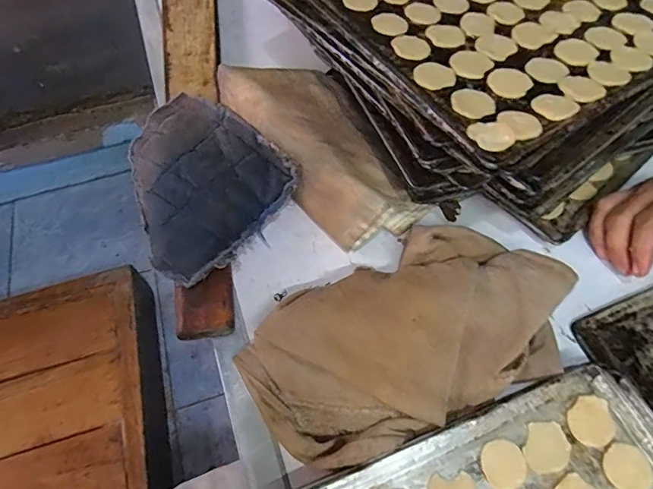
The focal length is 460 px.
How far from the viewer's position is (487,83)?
0.373 meters

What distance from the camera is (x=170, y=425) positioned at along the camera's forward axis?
3.548 ft

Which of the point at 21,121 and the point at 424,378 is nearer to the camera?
the point at 424,378

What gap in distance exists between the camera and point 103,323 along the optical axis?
3.352ft

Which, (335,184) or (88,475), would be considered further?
(88,475)

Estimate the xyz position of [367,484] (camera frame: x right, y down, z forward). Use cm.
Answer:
(2.8, 16.4, 31.1)

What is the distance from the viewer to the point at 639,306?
40.0 cm

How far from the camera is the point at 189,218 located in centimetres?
41.4

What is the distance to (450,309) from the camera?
358 mm

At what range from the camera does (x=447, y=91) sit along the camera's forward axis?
36.7cm

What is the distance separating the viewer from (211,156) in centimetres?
45.8

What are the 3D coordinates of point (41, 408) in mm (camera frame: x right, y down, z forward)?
(-572, 328, 917)

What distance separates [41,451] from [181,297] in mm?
760

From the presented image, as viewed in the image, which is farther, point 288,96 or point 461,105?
point 288,96

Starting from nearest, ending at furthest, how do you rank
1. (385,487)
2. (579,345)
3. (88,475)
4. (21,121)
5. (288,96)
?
(385,487) → (579,345) → (288,96) → (88,475) → (21,121)

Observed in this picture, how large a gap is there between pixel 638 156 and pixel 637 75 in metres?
0.138

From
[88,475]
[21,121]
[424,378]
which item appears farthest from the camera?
[21,121]

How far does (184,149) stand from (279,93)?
0.363 feet

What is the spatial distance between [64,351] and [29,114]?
2.108ft

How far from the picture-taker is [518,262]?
0.377 metres

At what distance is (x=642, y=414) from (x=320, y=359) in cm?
24.0

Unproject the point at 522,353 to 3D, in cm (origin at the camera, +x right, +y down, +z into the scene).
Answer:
(15.0, 8.3, 35.0)

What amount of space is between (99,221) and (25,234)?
223 mm
